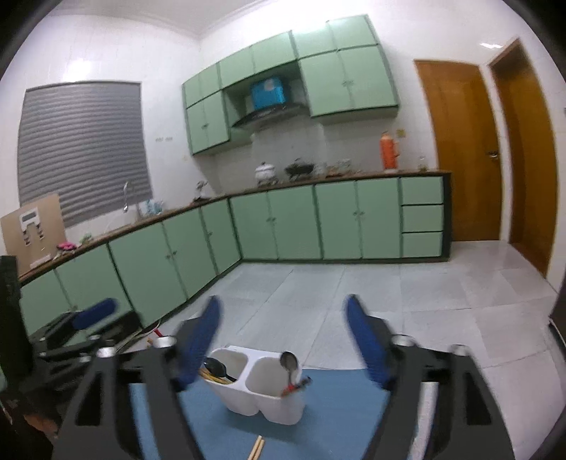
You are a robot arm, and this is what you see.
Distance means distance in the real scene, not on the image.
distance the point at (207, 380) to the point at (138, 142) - 2.34 meters
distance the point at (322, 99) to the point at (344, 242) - 1.30 meters
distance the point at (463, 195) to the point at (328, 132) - 1.63 meters
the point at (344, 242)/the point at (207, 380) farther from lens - The point at (344, 242)
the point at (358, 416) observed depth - 0.26 meters
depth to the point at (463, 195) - 1.68 meters
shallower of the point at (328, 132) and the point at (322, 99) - The point at (322, 99)
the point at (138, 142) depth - 1.70 meters
